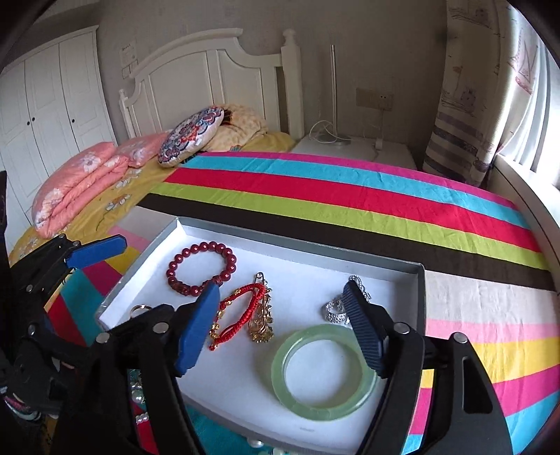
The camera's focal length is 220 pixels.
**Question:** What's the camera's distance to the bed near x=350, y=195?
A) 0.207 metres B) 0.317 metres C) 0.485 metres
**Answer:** B)

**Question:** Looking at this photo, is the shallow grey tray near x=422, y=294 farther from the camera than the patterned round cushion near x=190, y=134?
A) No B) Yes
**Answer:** A)

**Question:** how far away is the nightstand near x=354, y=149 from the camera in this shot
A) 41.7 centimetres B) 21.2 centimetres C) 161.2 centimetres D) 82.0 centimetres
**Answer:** D)

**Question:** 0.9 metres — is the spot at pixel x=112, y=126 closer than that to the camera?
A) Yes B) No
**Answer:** B)

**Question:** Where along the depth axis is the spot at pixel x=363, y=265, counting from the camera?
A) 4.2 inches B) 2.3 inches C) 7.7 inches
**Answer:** C)

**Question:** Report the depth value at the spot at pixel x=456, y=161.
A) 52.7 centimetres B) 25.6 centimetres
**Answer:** A)

